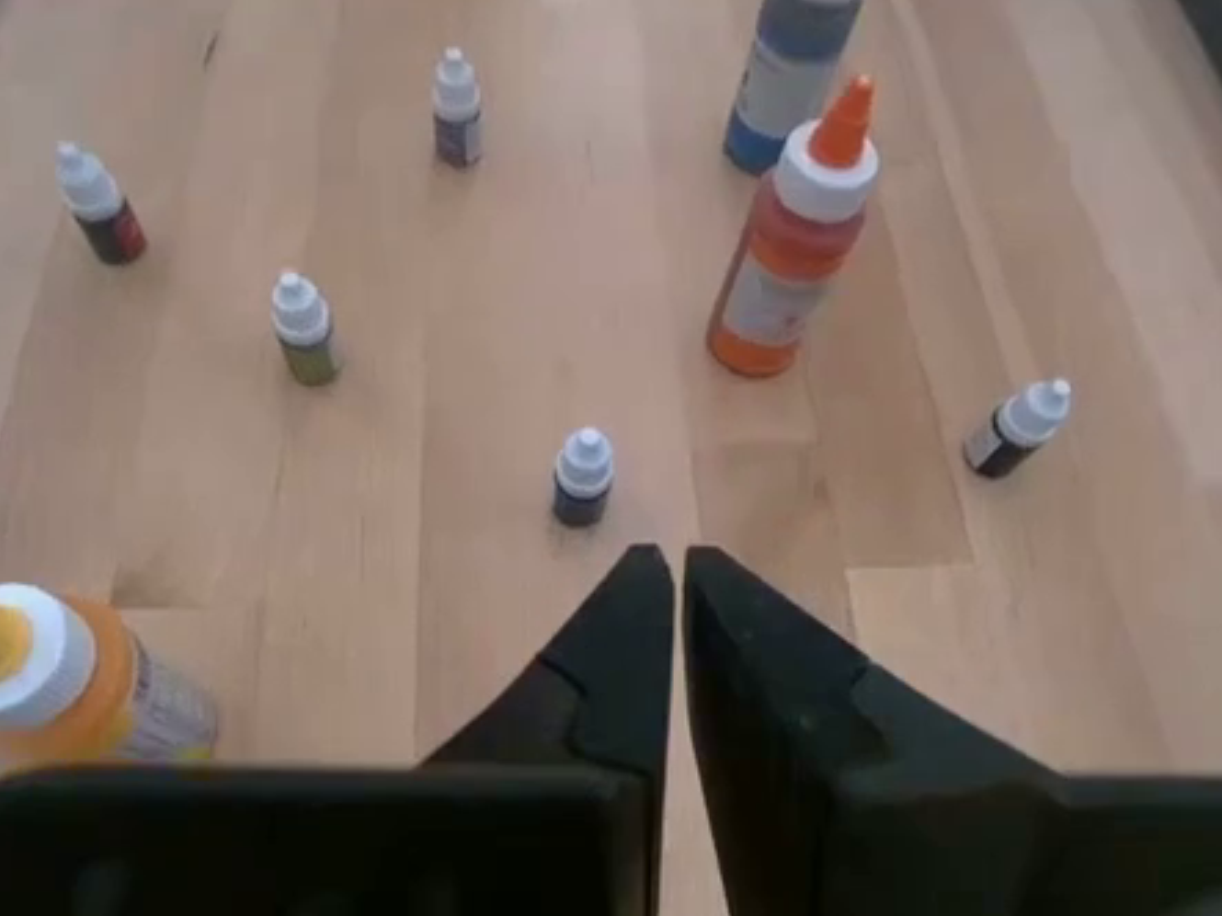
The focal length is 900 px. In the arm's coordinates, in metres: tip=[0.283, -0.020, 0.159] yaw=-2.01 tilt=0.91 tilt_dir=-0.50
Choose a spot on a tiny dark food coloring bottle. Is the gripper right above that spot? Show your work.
Tiny dark food coloring bottle: at (1030, 417)
Where the gripper would land: (573, 831)
Gap right in the image: about 0.145 m
Gap up in the image: about 0.122 m
Image right, in the arm's axes = (cos(yaw), sin(yaw)) = (cos(-2.01), sin(-2.01)) = (-0.425, -0.905)
Image up, in the arm's axes = (-sin(yaw), cos(yaw)) = (0.905, -0.425)
Move = gap right * image right + gap up * image up = 0.145 * (-0.425, -0.905) + 0.122 * (0.905, -0.425) = (0.049, -0.183) m
Goal = tip + move = (0.283, -0.020) + (0.049, -0.183) = (0.332, -0.203) m
Length of the move = sqrt(0.049^2 + (-0.183)^2) = 0.189 m
Lined up (within 0.02 m)? 0.189 >= 0.02, so no
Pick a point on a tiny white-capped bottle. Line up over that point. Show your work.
Tiny white-capped bottle: at (299, 307)
Where the gripper would land: (573, 831)
Gap right in the image: about -0.092 m
Gap up in the image: about 0.147 m
Image right, in the arm's axes = (cos(yaw), sin(yaw)) = (cos(-2.01), sin(-2.01)) = (-0.425, -0.905)
Image up, in the arm's axes = (-sin(yaw), cos(yaw)) = (0.905, -0.425)
Move = gap right * image right + gap up * image up = -0.092 * (-0.425, -0.905) + 0.147 * (0.905, -0.425) = (0.172, 0.021) m
Goal = tip + move = (0.283, -0.020) + (0.172, 0.021) = (0.455, 0.001) m
Length of the move = sqrt(0.172^2 + 0.021^2) = 0.173 m
Lined up before moving (within 0.02 m)? 0.173 >= 0.02, so no
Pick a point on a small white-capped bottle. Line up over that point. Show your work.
Small white-capped bottle: at (453, 84)
Where the gripper would land: (573, 831)
Gap right in the image: about -0.052 m
Gap up in the image: about 0.256 m
Image right, in the arm's axes = (cos(yaw), sin(yaw)) = (cos(-2.01), sin(-2.01)) = (-0.425, -0.905)
Image up, in the arm's axes = (-sin(yaw), cos(yaw)) = (0.905, -0.425)
Move = gap right * image right + gap up * image up = -0.052 * (-0.425, -0.905) + 0.256 * (0.905, -0.425) = (0.254, -0.062) m
Goal = tip + move = (0.283, -0.020) + (0.254, -0.062) = (0.537, -0.082) m
Length of the move = sqrt(0.254^2 + (-0.062)^2) = 0.261 m
Lined up before moving (within 0.02 m)? 0.261 >= 0.02, so no
